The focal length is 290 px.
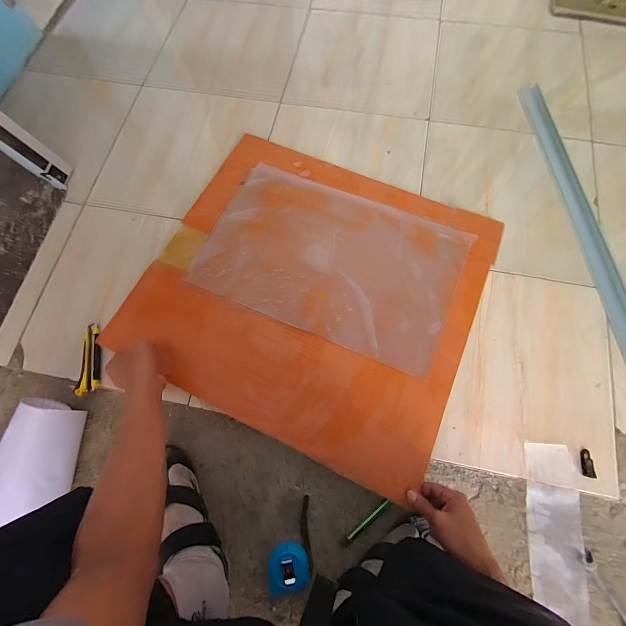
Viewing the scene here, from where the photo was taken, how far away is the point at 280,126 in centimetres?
75.5

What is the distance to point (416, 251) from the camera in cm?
61.4

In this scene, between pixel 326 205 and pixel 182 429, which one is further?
pixel 326 205

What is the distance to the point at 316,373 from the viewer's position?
546 mm

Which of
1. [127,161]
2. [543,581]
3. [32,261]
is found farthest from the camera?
[127,161]

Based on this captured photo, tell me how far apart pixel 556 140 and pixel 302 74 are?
26.26 inches

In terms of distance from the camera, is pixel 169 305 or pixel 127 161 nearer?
pixel 169 305

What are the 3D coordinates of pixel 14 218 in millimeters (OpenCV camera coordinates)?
(-630, -200, 614)

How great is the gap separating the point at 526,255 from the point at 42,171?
1.093 meters

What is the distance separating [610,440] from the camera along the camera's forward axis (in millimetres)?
525

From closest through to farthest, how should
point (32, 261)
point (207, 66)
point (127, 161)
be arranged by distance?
point (32, 261)
point (127, 161)
point (207, 66)

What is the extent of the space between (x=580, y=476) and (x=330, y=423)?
0.450 metres

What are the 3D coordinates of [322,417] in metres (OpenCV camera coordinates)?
(0.017, 0.189, 0.524)

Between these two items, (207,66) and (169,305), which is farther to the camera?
(207,66)

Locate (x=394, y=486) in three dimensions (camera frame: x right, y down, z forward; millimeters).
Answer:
(136, 288, 482)

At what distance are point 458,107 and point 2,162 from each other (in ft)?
3.423

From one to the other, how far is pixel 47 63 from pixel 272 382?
3.629ft

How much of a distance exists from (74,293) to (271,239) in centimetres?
43.9

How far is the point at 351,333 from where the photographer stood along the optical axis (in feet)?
1.861

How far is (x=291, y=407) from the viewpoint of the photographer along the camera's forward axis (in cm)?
53.5

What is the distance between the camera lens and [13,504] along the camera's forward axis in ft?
1.512

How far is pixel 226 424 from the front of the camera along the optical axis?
0.570 metres

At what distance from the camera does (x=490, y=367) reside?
568mm
